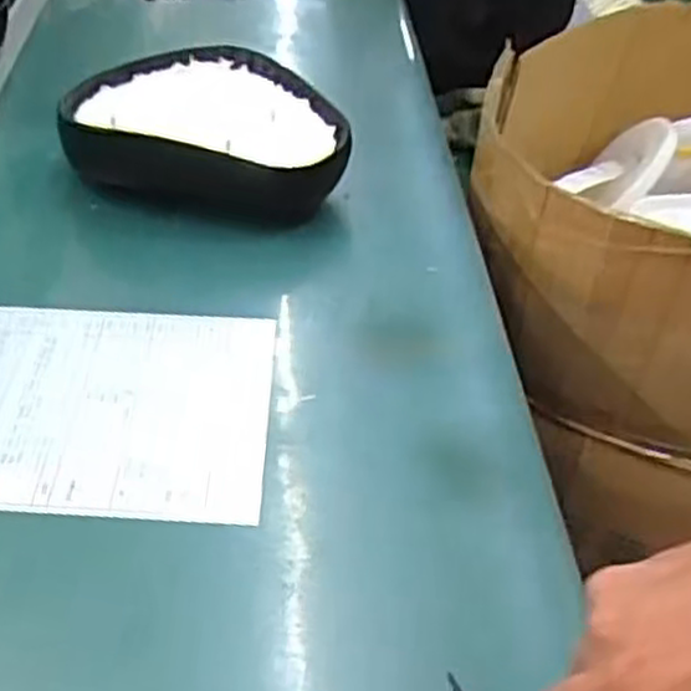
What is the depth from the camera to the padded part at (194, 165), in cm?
89.3
